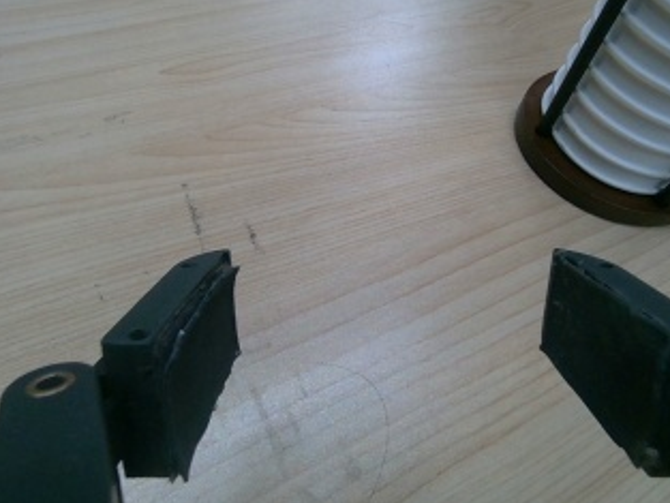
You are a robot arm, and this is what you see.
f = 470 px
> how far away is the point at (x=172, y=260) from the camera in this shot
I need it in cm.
Estimated at 19.0 cm.
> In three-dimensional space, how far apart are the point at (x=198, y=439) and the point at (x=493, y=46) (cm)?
Just about 29.2 cm.
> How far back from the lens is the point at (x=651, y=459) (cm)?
It's 7.2 cm away.
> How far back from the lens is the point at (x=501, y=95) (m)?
About 0.265 m from the camera.
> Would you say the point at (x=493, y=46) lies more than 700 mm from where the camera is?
no
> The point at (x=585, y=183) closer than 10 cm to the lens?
no
